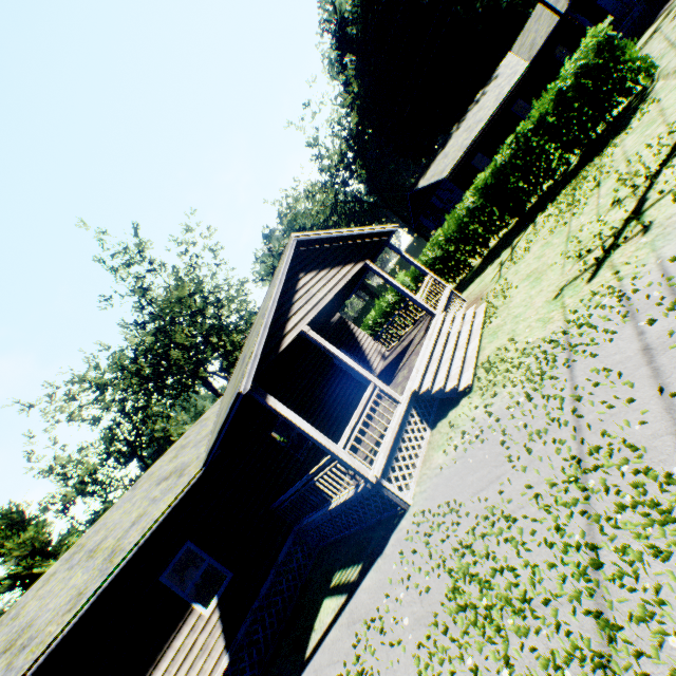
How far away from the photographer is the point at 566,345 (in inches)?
248

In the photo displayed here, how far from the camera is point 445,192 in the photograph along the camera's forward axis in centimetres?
2808

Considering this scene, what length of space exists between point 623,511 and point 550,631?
4.64 ft

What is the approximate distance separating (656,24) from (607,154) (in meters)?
14.6

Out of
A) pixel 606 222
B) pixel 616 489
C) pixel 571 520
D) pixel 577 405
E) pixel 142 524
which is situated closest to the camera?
pixel 616 489

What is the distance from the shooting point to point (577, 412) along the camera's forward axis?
5.00 meters

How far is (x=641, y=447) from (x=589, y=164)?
12202 mm

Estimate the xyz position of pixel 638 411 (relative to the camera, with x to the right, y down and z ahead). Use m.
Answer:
(3.68, 0.90, 4.14)

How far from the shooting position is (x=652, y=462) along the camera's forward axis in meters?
3.61

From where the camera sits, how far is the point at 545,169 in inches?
557

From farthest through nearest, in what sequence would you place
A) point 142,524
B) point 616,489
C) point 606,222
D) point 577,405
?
point 142,524, point 606,222, point 577,405, point 616,489

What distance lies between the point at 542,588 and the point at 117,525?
1154 cm

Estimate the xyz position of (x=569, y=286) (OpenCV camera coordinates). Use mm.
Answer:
(5257, -1162, 7664)

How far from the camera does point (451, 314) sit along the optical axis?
12.3m

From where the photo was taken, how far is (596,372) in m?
5.13

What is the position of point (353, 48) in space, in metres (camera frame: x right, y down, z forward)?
(1.96, -37.15, 43.31)

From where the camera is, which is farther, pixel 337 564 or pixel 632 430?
pixel 337 564

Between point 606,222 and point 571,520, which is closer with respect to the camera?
point 571,520

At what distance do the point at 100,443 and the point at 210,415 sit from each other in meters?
47.2

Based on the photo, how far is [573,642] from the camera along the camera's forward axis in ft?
10.3

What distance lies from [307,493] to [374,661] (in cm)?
425

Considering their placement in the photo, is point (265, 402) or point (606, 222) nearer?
point (265, 402)

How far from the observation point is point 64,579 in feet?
30.6
